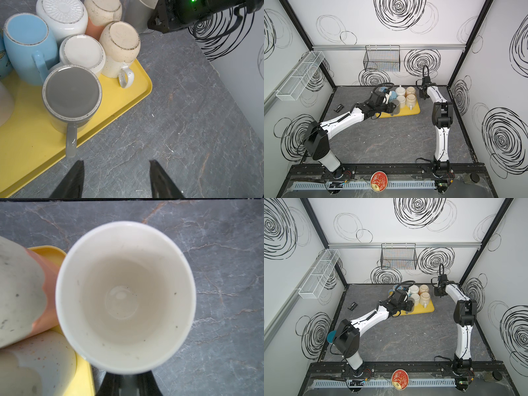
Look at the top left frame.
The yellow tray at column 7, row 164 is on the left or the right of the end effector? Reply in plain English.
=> Left, as far as I can tell.
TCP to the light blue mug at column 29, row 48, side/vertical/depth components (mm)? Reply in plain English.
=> You'd move 123 millimetres left, 48 millimetres up and 138 millimetres forward.
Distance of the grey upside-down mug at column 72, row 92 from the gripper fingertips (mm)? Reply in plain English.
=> About 115 millimetres straight-line.
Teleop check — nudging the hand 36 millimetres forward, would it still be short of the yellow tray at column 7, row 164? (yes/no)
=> Yes
